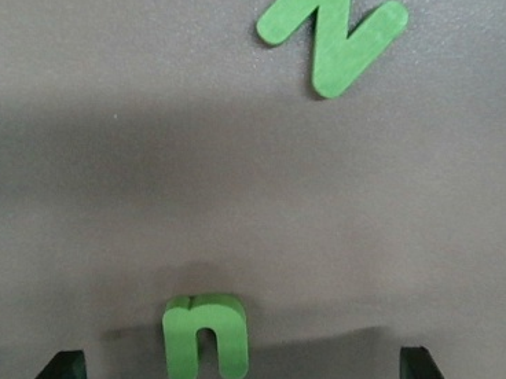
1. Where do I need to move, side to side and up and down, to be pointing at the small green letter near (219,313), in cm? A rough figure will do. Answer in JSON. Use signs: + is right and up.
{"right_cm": -1, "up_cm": 2}
